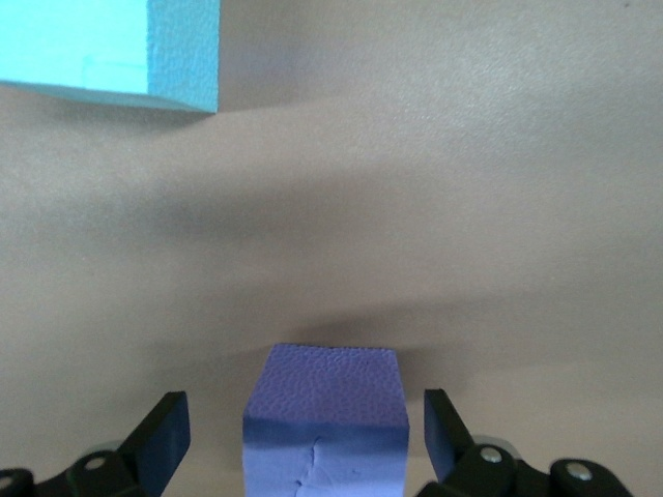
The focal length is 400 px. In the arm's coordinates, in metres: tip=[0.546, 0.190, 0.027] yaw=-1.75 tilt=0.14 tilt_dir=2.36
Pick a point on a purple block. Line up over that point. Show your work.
Purple block: at (323, 419)
Spot straight below the gripper: (307, 396)
Gap right in the picture ~ 0.010 m
Gap up in the picture ~ 0.012 m (measured in the arm's xy plane; from this camera angle, the point appears below the landing spot)
Picture right, in the arm's axes = (cos(yaw), sin(yaw)) = (cos(-1.75), sin(-1.75)) = (-0.178, -0.984)
Picture up, in the arm's axes = (-sin(yaw), cos(yaw)) = (0.984, -0.178)
Move = gap right * picture right + gap up * picture up = 0.010 * (-0.178, -0.984) + 0.012 * (0.984, -0.178) = (0.010, -0.012) m
Target = tip + move = (0.546, 0.190) + (0.010, -0.012) = (0.556, 0.178) m
Distance to move = sqrt(0.010**2 + (-0.012)**2) = 0.016 m
Lined up before moving (within 0.02 m)? 0.016 < 0.02, so yes
